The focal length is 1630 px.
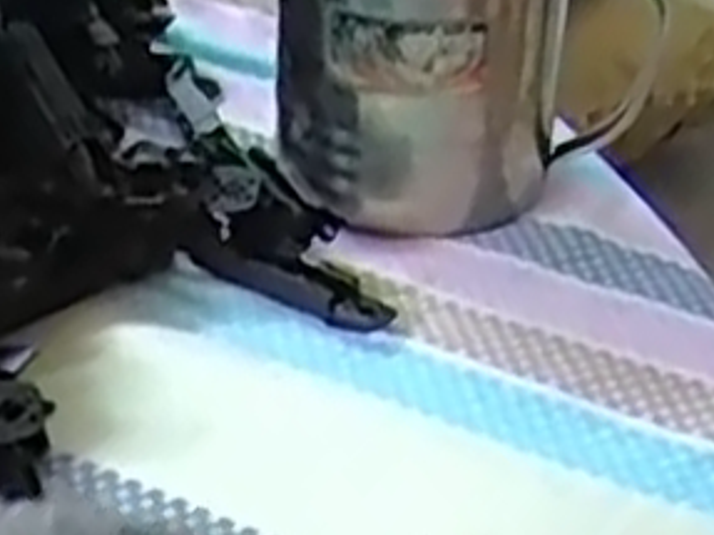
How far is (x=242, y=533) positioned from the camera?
0.392m

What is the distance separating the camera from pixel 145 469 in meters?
0.411

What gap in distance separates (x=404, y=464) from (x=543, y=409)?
4.3cm

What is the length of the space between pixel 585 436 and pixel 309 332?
0.083 meters

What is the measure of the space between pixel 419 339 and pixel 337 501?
0.068 meters

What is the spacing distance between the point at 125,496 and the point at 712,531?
0.473ft

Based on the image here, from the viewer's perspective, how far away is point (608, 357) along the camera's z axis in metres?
0.450

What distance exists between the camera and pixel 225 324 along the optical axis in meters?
0.459

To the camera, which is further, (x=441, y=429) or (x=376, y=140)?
(x=376, y=140)

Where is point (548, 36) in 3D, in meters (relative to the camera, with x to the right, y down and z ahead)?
(0.058, -0.070, 0.494)

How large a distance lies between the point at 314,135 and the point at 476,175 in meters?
0.051

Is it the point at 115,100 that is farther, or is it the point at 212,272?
the point at 115,100

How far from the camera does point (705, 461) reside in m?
0.416

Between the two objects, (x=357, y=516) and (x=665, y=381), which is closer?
(x=357, y=516)

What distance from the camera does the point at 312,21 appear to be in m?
0.486

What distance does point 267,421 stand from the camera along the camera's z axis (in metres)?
0.424

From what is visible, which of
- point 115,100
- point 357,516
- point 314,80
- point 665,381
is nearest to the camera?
point 357,516

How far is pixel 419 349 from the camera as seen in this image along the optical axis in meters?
0.453

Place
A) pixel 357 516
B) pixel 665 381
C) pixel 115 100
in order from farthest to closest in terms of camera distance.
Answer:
1. pixel 115 100
2. pixel 665 381
3. pixel 357 516

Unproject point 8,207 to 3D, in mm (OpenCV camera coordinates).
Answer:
(-99, -17, 462)

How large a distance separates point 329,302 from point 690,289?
0.362ft

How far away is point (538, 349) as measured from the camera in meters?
0.454

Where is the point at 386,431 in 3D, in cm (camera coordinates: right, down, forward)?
(0.8, 4.3, 42.3)
